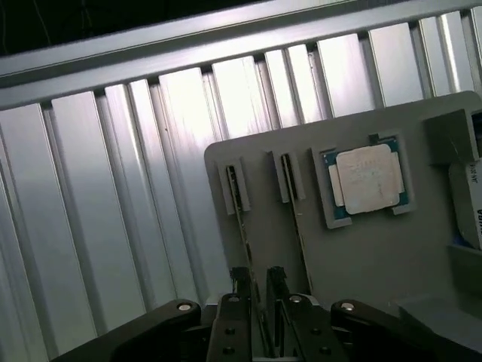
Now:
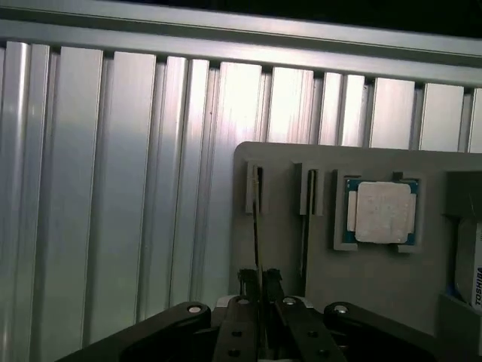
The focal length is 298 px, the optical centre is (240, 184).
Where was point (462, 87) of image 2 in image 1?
[405, 23]
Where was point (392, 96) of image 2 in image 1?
[339, 56]
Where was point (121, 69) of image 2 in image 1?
[63, 115]
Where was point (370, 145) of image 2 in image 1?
[334, 115]
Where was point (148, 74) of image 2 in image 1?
[91, 111]
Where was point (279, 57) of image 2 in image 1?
[214, 53]
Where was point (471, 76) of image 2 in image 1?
[411, 8]
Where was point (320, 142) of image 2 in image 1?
[283, 126]
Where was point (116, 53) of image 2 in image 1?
[53, 101]
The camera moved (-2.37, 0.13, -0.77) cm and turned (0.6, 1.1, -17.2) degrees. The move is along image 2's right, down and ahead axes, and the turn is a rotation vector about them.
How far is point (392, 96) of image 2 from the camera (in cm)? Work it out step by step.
In image 1: (339, 56)
Lens distortion: small
Without the rotation = (339, 56) rotated by (-0.6, -1.1, 17.2) degrees = (365, 94)
Disparity in x = 365 - 392 = -27 px
Pixels from centre = 365 - 240 = 125 px
Depth = (focal length × move right - pixels from centre × move ahead) / disparity = (298 × (-2.37) - 125 × (-0.77)) / (-27) = (-706.26 - (-96.25)) / (-27) = -610.01 / (-27) = 22.6 cm
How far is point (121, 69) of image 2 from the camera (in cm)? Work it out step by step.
In image 1: (63, 115)
Lens distortion: small
Without the rotation = (63, 115) rotated by (-0.6, -1.1, 17.2) degrees = (84, 67)
Disparity in x = 84 - 121 = -37 px
Pixels from centre = 84 - 240 = -156 px
Depth = (focal length × move right - pixels from centre × move ahead) / disparity = (298 × (-2.37) - (-156) × (-0.77)) / (-37) = (-706.26 - 120.12) / (-37) = -826.38 / (-37) = 22.3 cm
